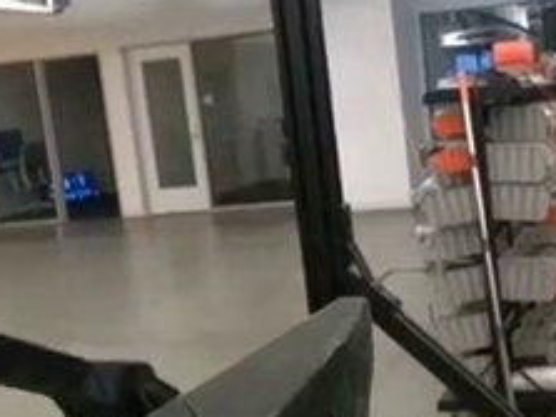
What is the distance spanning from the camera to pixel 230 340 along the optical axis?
12.855ft

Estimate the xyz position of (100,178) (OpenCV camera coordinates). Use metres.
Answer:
(-1.077, -0.197, 5.606)

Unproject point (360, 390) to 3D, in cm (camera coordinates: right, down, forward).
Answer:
(1.0, 2.2, 9.7)

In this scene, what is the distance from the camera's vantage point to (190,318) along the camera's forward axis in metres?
4.240

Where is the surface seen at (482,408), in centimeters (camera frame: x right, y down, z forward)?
(18.0, 17.8, 69.9)

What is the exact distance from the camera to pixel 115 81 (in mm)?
5521

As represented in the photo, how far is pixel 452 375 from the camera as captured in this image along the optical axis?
0.706 m

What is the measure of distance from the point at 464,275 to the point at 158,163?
319.4 cm

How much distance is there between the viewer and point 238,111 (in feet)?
17.567

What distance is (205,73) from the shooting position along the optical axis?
17.673 ft

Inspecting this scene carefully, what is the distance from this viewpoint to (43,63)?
222.01 inches

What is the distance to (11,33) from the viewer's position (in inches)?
224.23

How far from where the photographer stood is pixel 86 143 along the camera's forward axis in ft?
18.408
